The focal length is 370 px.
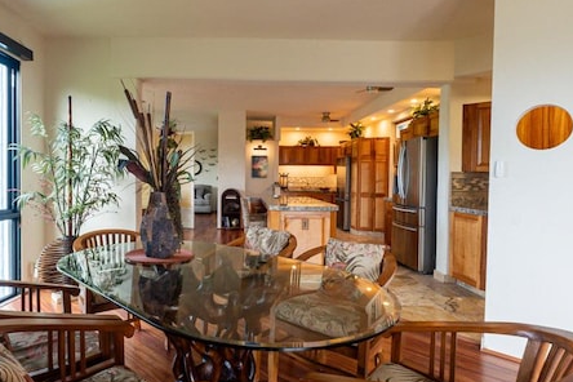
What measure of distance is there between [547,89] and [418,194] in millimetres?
2313

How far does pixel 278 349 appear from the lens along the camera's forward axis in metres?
1.13

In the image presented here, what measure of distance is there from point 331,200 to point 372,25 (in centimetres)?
595

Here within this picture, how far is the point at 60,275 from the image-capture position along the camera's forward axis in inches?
120

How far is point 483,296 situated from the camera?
12.8ft

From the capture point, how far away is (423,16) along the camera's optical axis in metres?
3.40

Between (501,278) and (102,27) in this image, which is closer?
(501,278)

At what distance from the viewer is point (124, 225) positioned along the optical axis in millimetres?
3747

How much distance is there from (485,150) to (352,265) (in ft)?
8.81

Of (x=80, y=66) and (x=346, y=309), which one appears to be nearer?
(x=346, y=309)

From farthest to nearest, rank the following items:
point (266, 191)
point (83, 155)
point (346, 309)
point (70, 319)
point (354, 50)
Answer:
point (266, 191) > point (354, 50) > point (83, 155) > point (346, 309) > point (70, 319)

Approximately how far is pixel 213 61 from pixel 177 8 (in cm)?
75

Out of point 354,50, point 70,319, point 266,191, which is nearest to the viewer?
point 70,319

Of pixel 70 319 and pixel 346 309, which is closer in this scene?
pixel 70 319

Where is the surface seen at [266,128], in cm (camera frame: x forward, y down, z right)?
(819, -140, -48)

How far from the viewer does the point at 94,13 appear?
3.10 m

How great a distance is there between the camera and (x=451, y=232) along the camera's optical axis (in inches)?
167

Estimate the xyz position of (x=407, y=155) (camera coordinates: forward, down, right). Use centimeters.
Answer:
(492, -46, 152)

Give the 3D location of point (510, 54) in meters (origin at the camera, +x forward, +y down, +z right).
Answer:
(2.55, -0.88, 1.43)

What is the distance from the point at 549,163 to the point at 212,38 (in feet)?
10.0

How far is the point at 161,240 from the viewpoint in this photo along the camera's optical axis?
2048 millimetres

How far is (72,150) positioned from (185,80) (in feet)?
4.55

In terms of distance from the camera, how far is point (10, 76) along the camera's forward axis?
127 inches
